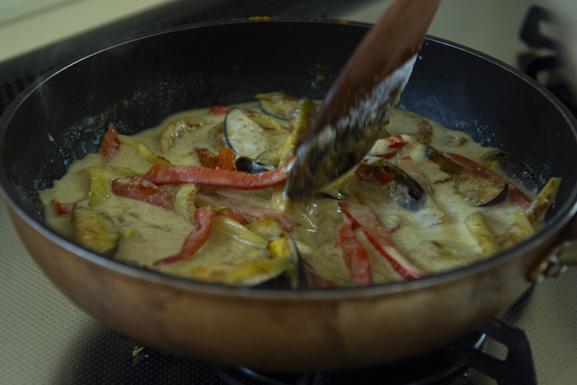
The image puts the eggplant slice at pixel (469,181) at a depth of 0.351 m.
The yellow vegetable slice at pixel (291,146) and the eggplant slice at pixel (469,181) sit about 0.085 m from each other.
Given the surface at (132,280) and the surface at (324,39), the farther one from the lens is the surface at (324,39).
